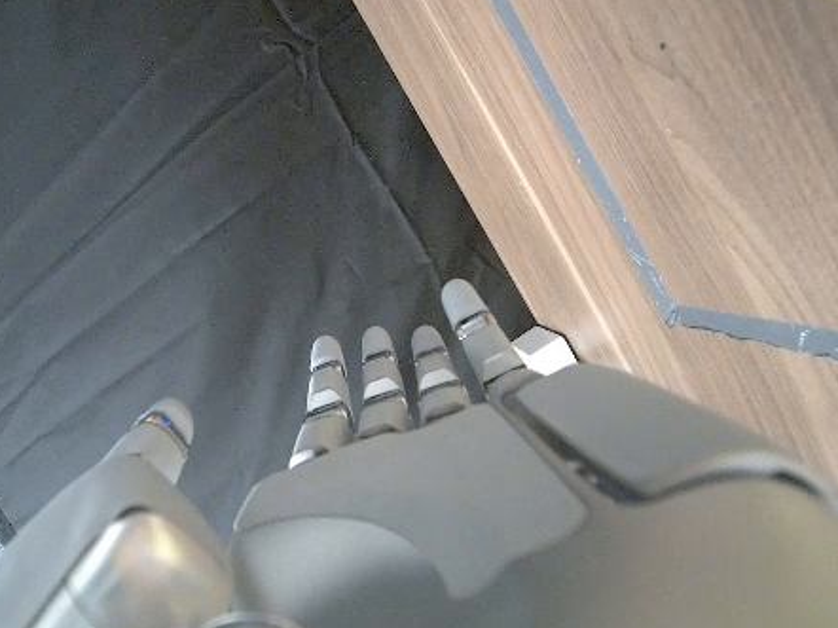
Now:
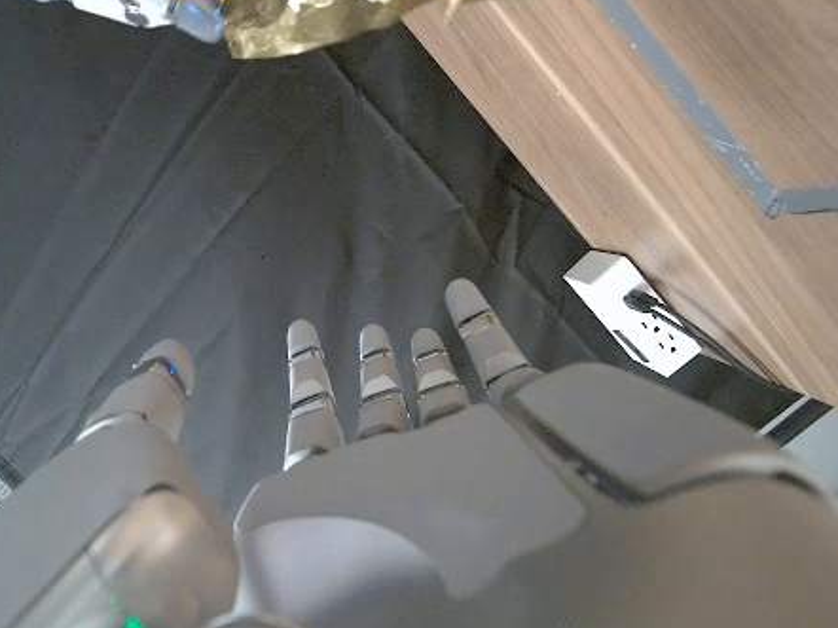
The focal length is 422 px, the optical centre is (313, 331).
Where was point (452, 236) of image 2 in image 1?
[417, 286]
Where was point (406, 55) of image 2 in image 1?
[401, 117]
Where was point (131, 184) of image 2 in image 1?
[125, 174]
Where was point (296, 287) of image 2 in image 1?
[267, 304]
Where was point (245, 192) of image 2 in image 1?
[234, 205]
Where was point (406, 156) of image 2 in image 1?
[388, 206]
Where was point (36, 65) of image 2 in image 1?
[54, 42]
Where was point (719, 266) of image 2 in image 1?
[632, 360]
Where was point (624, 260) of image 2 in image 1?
[561, 340]
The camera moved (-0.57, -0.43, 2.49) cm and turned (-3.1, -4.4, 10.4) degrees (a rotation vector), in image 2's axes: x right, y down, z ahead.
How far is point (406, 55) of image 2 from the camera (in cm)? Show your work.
In image 1: (401, 117)
Lens distortion: small, but non-square pixels can throw off triangulation
Depth: about 51.7 cm
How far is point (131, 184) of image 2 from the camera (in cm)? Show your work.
In image 1: (125, 174)
Lens distortion: small, but non-square pixels can throw off triangulation
Depth: about 55.3 cm
